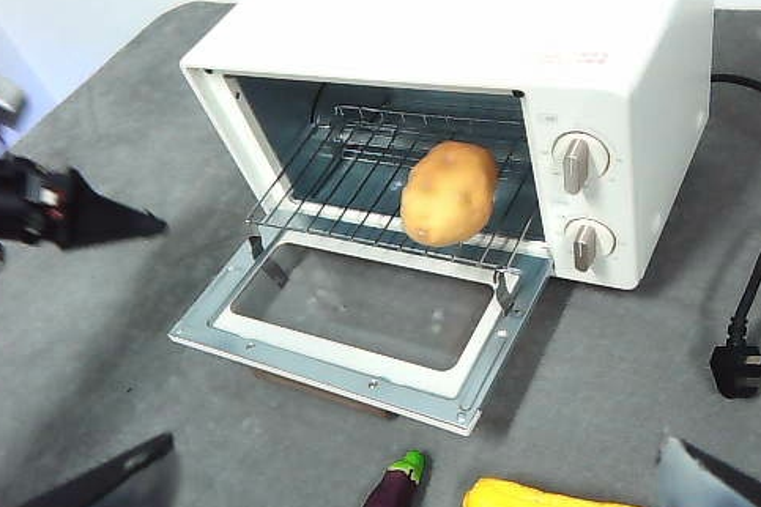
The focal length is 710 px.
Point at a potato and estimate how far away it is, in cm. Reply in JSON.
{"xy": [446, 202], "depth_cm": 49.1}
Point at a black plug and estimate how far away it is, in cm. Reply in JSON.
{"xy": [738, 362], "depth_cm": 46.7}
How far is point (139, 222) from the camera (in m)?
0.571
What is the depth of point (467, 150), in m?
0.513
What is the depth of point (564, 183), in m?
0.451
